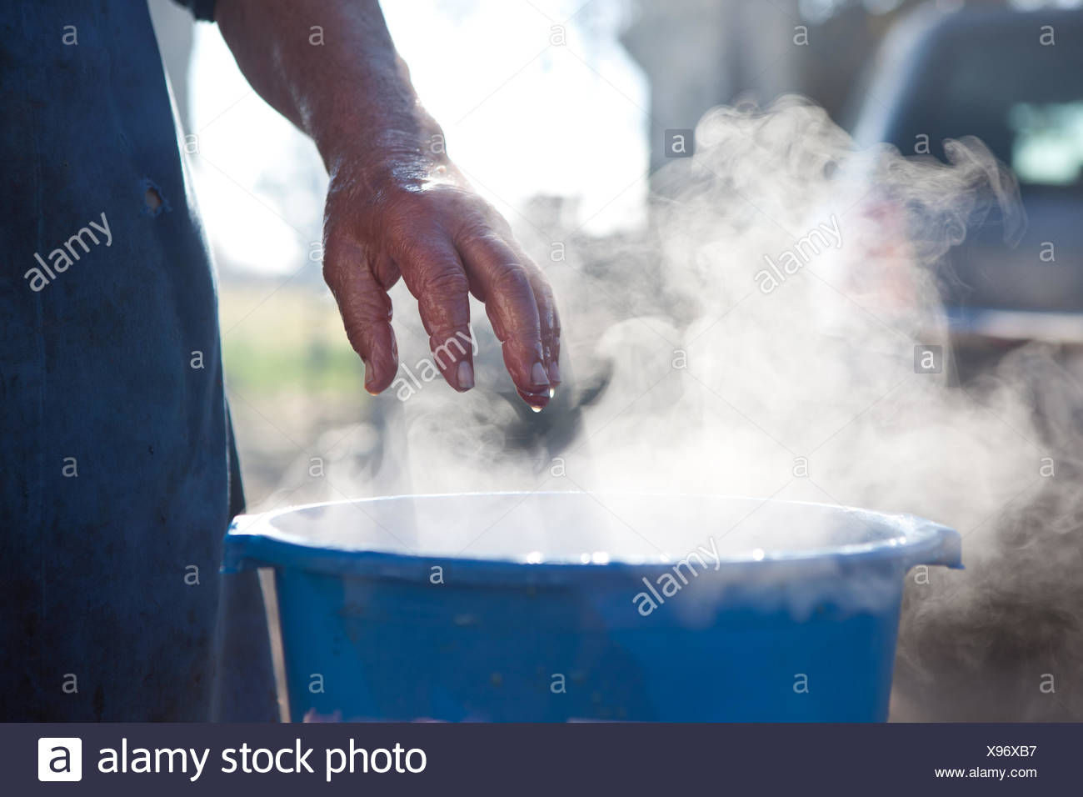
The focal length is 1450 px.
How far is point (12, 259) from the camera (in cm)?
98.4
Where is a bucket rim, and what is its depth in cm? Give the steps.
Position in the image: (417, 566)
Opposite edges: (227, 550), (959, 544)
Size in pixels = sqrt((959 - 227)^2 + (550 - 544)^2) = 732 px
Real size: about 42.9 cm
Distance = focal length * real size / size in pixels = 1450 * 42.9 / 732 = 85.0 cm
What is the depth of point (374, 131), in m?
1.028
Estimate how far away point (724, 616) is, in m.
0.839
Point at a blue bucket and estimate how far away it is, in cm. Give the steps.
Position in the image: (587, 606)
Opposite edges: (224, 568), (955, 563)
Size in pixels = sqrt((955 - 224)^2 + (568 - 563)^2) = 731 px
Real size: about 43.1 cm
Distance = focal length * real size / size in pixels = 1450 * 43.1 / 731 = 85.5 cm
